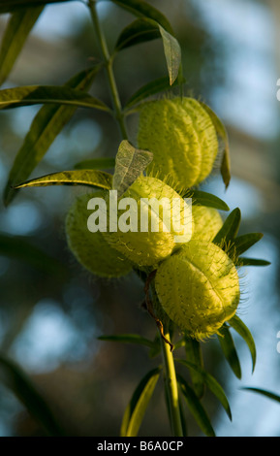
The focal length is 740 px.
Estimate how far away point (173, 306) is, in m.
0.414
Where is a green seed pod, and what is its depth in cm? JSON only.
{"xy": [199, 288], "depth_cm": 40.8}
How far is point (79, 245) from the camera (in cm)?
47.3
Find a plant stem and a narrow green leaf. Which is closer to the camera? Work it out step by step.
Plant stem: pixel (171, 388), depth ≈ 42.8 cm
Narrow green leaf: pixel (44, 134), depth ≈ 51.6 cm
Comparison: 42.8 < 51.6
Answer: plant stem
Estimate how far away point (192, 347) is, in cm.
49.0
